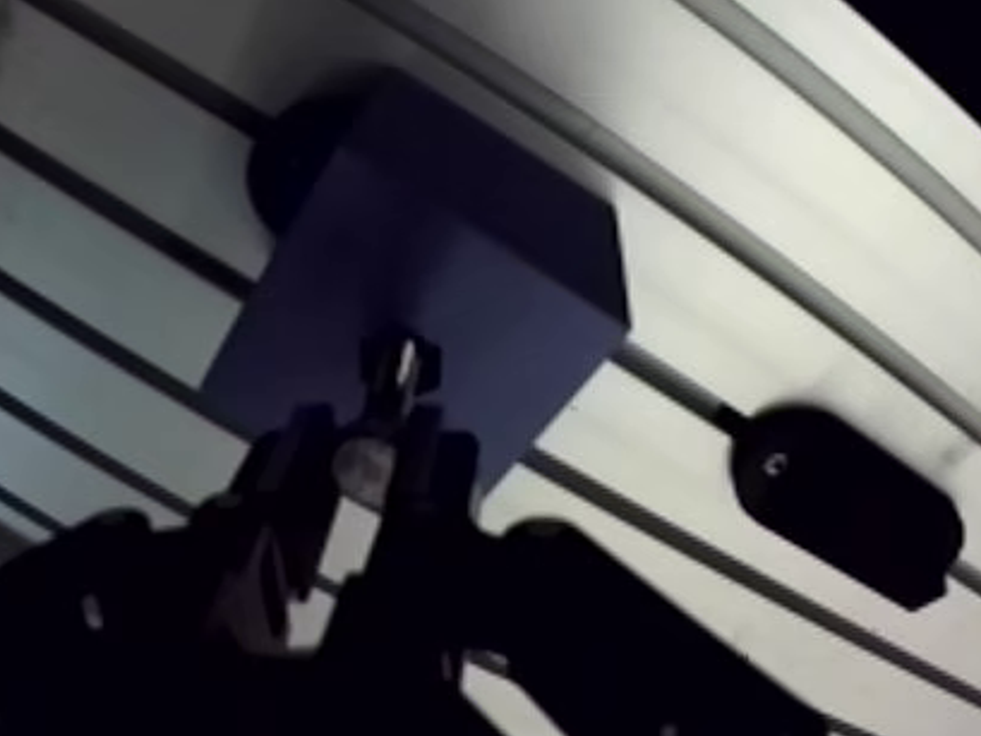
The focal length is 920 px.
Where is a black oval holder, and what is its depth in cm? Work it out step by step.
Location: (847, 502)
Edge pixels: (804, 548), (870, 436)
Apparent size = √((870 - 804)² + (548 - 436)²) = 130 px
Physical size ≈ 4.4 cm
Depth = focal length · physical size / apparent size = 920 · 4.4 / 130 = 31.1 cm
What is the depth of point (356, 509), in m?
0.323
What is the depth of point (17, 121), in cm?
24.9
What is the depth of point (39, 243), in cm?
27.1
